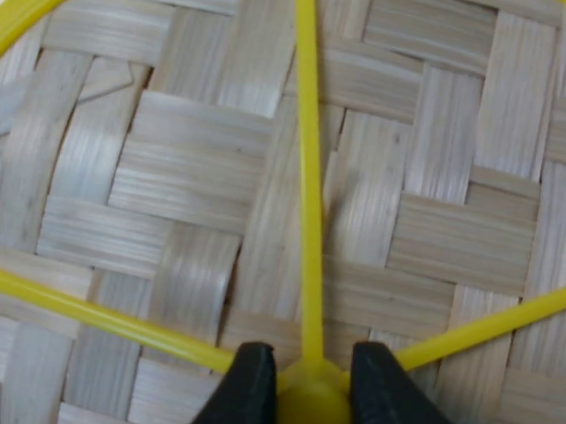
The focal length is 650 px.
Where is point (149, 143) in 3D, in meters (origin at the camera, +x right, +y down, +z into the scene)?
(-0.026, -0.014, 0.128)

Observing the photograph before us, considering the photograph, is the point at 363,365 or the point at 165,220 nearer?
the point at 363,365

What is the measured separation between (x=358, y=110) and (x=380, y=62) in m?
0.01

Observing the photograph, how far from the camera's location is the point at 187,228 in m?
0.13

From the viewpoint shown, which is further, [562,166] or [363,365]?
[562,166]

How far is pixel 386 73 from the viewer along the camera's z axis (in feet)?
0.43

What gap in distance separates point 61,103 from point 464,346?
93 millimetres

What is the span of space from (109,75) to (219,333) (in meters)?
0.06

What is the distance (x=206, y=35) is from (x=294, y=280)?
5.3 cm

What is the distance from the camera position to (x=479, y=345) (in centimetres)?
11.7

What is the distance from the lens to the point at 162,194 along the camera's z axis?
12.7 centimetres

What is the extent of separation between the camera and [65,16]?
0.470 ft

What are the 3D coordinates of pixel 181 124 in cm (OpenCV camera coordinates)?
(-2.0, -1.7, 12.9)

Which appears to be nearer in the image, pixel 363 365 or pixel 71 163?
pixel 363 365

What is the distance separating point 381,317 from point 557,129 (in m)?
0.05

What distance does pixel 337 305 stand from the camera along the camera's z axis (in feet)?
0.40

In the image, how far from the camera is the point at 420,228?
0.12 meters

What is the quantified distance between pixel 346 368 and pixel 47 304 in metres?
0.06

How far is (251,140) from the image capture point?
5.07 inches

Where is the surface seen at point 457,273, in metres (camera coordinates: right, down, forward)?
(0.032, 0.011, 0.118)

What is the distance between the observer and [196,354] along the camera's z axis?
0.12 meters
